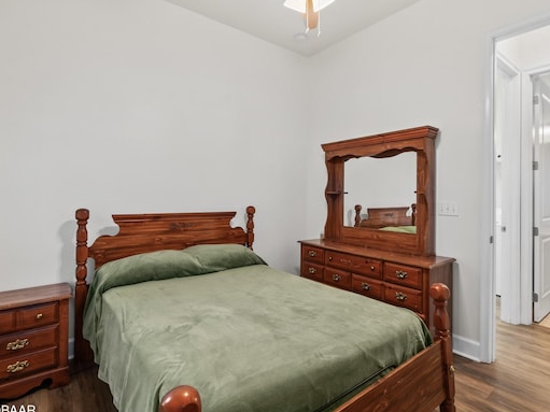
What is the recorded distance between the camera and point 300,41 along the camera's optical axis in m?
3.61

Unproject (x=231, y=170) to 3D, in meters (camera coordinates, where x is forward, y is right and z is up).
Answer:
(3.39, -0.45, 0.38)

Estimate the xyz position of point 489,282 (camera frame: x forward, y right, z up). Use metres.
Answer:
(2.35, 1.65, -0.59)

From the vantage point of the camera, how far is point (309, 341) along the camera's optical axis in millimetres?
1381

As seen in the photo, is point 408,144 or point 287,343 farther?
point 408,144

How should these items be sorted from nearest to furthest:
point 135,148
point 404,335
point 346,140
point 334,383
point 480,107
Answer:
1. point 334,383
2. point 404,335
3. point 480,107
4. point 135,148
5. point 346,140

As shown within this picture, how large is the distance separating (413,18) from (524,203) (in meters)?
2.08

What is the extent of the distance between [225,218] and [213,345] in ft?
6.45

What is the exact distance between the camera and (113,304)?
6.48 feet

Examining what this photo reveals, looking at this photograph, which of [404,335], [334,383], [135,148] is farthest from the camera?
[135,148]

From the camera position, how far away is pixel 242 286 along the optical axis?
227 cm

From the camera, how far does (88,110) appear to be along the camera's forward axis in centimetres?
262

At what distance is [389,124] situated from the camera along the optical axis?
3060 millimetres

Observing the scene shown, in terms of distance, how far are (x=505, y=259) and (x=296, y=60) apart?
10.7ft

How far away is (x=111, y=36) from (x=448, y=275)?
341 cm

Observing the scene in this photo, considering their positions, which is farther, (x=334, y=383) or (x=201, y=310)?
(x=201, y=310)

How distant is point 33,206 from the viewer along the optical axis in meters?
2.42

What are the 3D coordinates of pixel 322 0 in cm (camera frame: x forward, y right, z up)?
(202, 31, 133)

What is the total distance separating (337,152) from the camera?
11.2ft

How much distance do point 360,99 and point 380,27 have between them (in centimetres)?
71

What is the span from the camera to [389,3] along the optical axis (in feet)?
9.26

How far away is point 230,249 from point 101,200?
1.13 meters

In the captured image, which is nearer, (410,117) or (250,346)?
(250,346)
